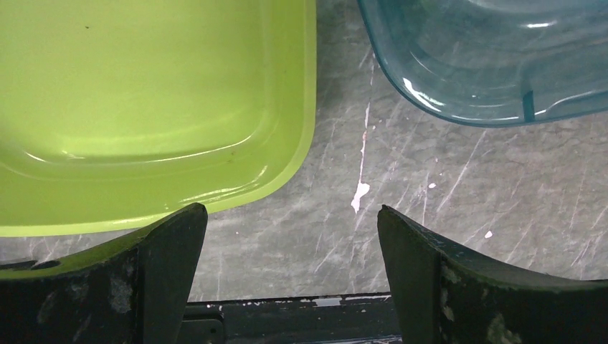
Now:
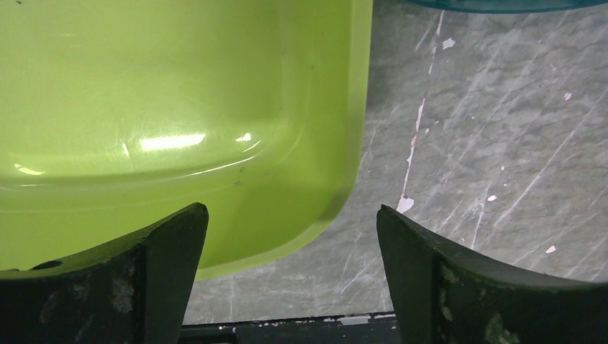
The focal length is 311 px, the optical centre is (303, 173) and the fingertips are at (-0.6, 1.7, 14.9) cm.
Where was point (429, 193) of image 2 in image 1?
[381, 179]
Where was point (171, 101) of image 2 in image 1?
[182, 98]
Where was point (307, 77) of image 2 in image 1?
[282, 78]
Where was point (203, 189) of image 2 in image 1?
[202, 165]
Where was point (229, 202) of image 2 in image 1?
[221, 176]
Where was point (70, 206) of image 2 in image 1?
[99, 177]
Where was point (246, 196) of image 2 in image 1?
[234, 171]
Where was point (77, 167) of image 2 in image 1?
[107, 147]
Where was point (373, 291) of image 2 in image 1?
[343, 271]
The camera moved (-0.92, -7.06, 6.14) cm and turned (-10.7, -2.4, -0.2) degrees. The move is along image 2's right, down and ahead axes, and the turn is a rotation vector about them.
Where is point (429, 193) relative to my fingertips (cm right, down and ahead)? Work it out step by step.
In image 1: (381, 179)
Lens distortion: small
Without the rotation = (381, 179) rotated by (10.7, 2.4, 0.2) degrees = (396, 120)
Parallax in y = 120 − 193 = -73 px
Pixels from centre = 120 − 173 = -53 px
Depth = (focal length × move down − pixels from centre × move ahead) ÷ parallax = (311 × (-7.06) − (-53) × 6.14) ÷ (-73) = (-2195.66 − (-325.42)) ÷ (-73) = -1870.24 ÷ (-73) = 25.6 cm
Right of the camera = (x − centre x) × depth ÷ focal length = (429 − 303) × 25.6 ÷ 311 = 10.4 cm
Down from the camera = (y − centre y) × depth ÷ focal length = (193 − 173) × 25.6 ÷ 311 = 1.6 cm
Offset = (right, down, depth) − fingertips = (10.4, 1.6, 25.6) − (-0.6, 1.7, 14.9) = (11.0, -0.1, 10.7) cm
Between the fingers? no
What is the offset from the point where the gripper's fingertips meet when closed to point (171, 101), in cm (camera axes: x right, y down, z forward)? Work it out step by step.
In image 1: (182, 98)
Lens distortion: small
Without the rotation = (182, 98) rotated by (10.7, 2.4, 0.2) degrees = (190, 34)
Parallax in y = 34 − 101 = -67 px
Pixels from centre = 34 − 173 = -139 px
Depth = (focal length × move down − pixels from centre × move ahead) ÷ parallax = (311 × (-7.06) − (-139) × 6.14) ÷ (-67) = (-2195.66 − (-853.46)) ÷ (-67) = -1342.2 ÷ (-67) = 20.0 cm
Right of the camera = (x − centre x) × depth ÷ focal length = (171 − 303) × 20.0 ÷ 311 = -8.5 cm
Down from the camera = (y − centre y) × depth ÷ focal length = (101 − 173) × 20.0 ÷ 311 = -4.6 cm
Offset = (right, down, depth) − fingertips = (-8.5, -4.6, 20.0) − (-0.6, 1.7, 14.9) = (-7.9, -6.3, 5.1) cm
Between the fingers? no
